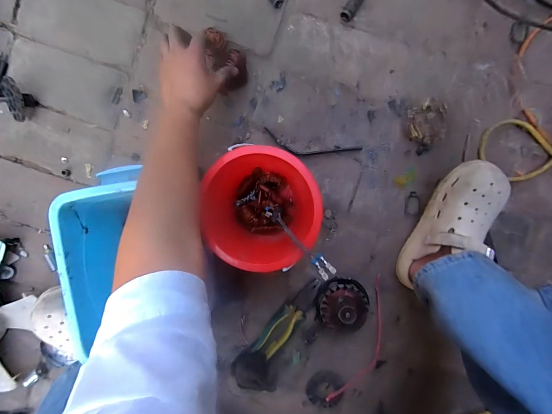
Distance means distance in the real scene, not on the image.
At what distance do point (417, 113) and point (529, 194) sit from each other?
0.870 ft

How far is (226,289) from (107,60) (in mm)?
495

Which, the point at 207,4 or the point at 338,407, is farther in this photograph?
the point at 338,407

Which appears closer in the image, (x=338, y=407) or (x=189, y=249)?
(x=189, y=249)

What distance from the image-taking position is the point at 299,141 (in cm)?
52.6

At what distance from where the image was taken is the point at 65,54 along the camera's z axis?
0.52 m

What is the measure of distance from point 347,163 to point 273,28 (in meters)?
0.29

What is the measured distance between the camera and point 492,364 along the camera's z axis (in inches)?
11.29

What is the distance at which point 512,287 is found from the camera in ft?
1.08

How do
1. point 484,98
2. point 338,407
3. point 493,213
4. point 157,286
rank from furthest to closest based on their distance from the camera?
point 338,407
point 484,98
point 493,213
point 157,286

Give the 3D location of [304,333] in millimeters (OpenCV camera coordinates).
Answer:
(57, 257, 544)

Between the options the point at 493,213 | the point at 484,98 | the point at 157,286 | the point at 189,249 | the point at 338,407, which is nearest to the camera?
the point at 157,286

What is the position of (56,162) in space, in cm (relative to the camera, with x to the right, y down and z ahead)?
(-43.2, -8.8, 52.9)

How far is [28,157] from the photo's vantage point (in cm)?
53.3

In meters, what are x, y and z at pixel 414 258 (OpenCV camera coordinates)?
(0.254, 0.094, 0.491)

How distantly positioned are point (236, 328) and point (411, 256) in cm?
36.9

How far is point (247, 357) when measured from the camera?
524 millimetres

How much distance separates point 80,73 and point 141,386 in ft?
1.93

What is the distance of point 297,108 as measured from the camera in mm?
513

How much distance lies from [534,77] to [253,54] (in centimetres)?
53.1

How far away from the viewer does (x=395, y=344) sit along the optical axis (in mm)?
546

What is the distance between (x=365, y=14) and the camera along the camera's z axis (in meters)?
0.50

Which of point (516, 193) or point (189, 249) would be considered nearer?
point (189, 249)
